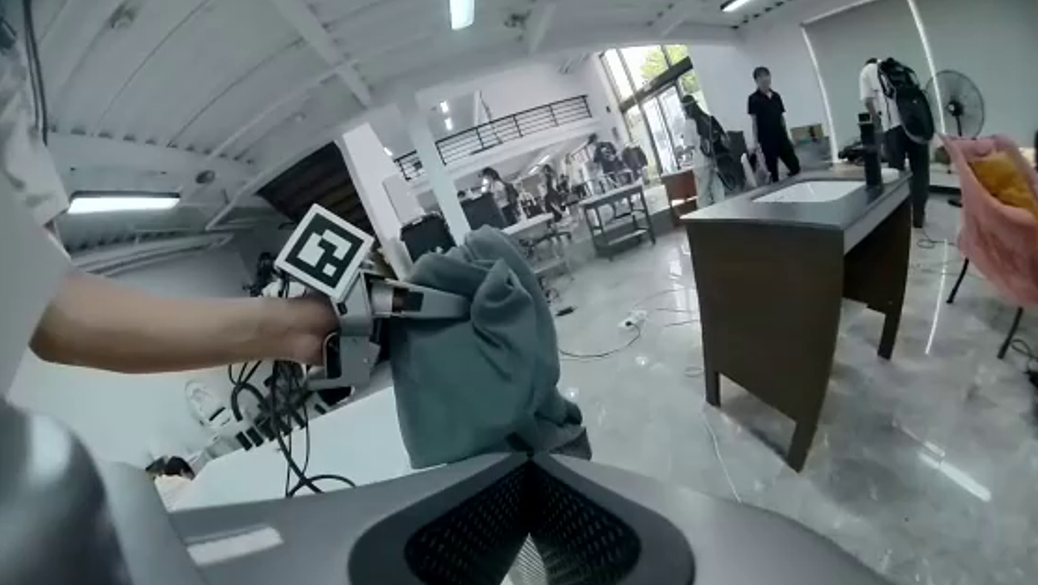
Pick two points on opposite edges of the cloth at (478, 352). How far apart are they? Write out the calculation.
True span ~ 17.9 cm
Opposite edges: (392, 370), (555, 337)
Apparent span = sqrt((555 - 392)**2 + (370 - 337)**2) = 166 px
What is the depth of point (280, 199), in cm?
295.2
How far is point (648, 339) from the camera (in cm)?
158.7
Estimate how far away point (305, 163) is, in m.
2.753
